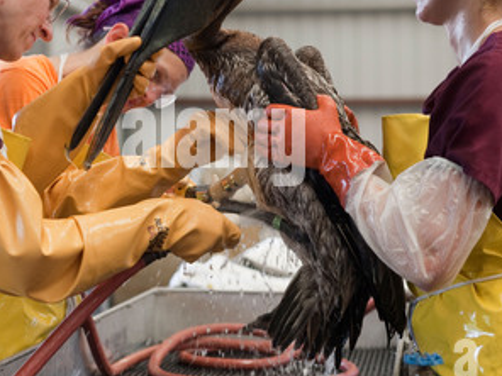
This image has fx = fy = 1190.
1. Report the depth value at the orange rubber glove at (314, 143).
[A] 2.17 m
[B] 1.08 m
A
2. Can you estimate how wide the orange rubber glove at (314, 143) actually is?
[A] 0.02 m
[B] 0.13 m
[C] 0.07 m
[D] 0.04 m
B
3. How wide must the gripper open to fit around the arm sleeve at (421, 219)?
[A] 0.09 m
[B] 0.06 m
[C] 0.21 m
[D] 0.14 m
C
